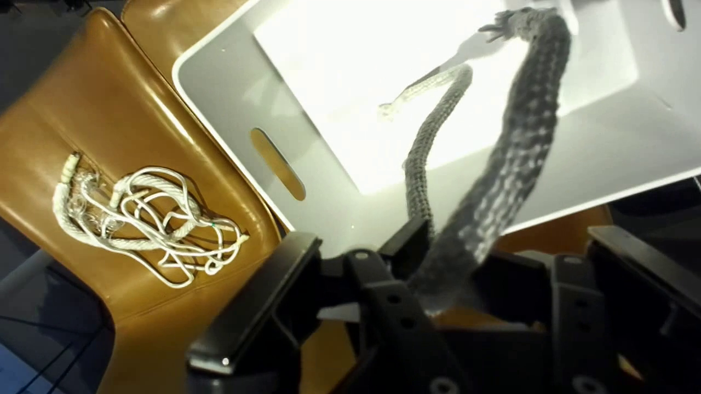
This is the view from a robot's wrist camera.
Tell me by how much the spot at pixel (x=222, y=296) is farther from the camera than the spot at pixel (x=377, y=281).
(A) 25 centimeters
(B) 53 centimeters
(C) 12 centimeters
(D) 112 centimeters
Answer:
(B)
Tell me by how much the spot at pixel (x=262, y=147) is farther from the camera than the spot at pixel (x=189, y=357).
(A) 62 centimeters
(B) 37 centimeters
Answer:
(B)
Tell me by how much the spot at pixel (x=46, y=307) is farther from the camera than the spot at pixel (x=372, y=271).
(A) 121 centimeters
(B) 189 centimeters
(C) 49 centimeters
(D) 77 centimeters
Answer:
(B)
